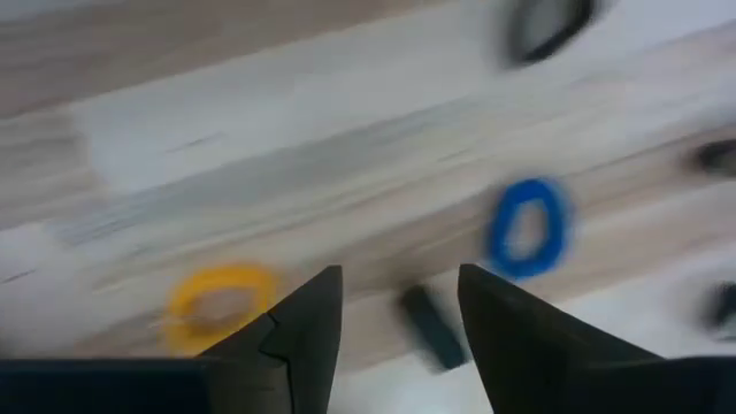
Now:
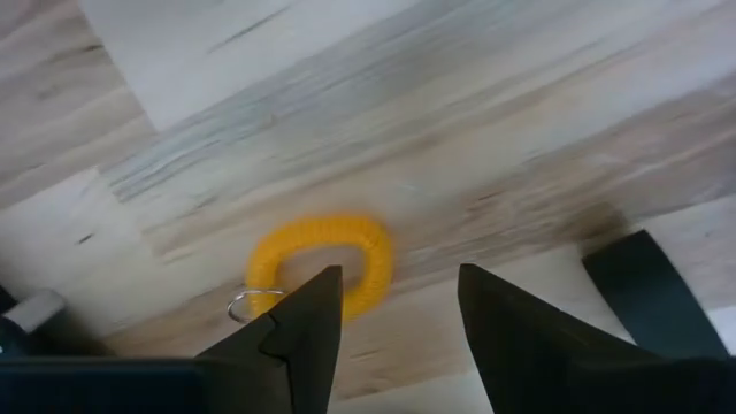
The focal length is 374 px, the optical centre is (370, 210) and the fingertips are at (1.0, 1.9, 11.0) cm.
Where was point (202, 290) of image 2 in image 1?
[125, 318]
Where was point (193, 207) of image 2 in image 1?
[131, 253]
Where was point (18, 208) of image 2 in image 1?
out of view
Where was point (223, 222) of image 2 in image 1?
[154, 266]
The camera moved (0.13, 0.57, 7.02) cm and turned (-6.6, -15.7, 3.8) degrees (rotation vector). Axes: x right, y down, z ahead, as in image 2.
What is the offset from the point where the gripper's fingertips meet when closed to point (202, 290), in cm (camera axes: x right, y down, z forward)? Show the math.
In image 1: (125, 318)
Lens distortion: small
Corrected for the turn = (125, 318) rotated by (6.6, 15.7, -3.8) degrees = (261, 273)
Disparity in x = 261 - 202 = 59 px
Pixels from centre = 261 - 370 = -109 px
Depth = (focal length * move right - pixels from centre * move ahead) / disparity = (374 * 0.13 - (-109) * 7.02) / 59 = (48.62 - (-765.18)) / 59 = 813.8 / 59 = 13.8 cm
Right of the camera = (x - centre x) * depth / focal length = (202 - 370) * 13.8 / 374 = -6.2 cm
Down from the camera = (y - centre y) * depth / focal length = (290 - 210) * 13.8 / 374 = 3.0 cm
From the fingertips = (right, down, depth) - fingertips = (-6.2, 3.0, 13.8) - (1.0, 1.9, 11.0) = (-7.2, 1.1, 2.8) cm
Is that point where the fingertips would close? no
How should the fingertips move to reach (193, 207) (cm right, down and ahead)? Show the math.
In image 1: (131, 253)
Lens distortion: small
Corrected for the turn = (131, 253) rotated by (6.6, 15.7, -3.8) degrees = (259, 218)
Disparity in x = 259 - 193 = 66 px
Pixels from centre = 259 - 370 = -111 px
Depth = (focal length * move right - pixels from centre * move ahead) / disparity = (374 * 0.13 - (-111) * 7.02) / 66 = (48.62 - (-779.22)) / 66 = 827.84 / 66 = 12.5 cm
Right of the camera = (x - centre x) * depth / focal length = (193 - 370) * 12.5 / 374 = -5.9 cm
Down from the camera = (y - centre y) * depth / focal length = (207 - 210) * 12.5 / 374 = -0.1 cm
From the fingertips = (right, down, depth) - fingertips = (-5.9, -0.1, 12.5) - (1.0, 1.9, 11.0) = (-6.9, -2.0, 1.5) cm
Is that point where the fingertips would close? no
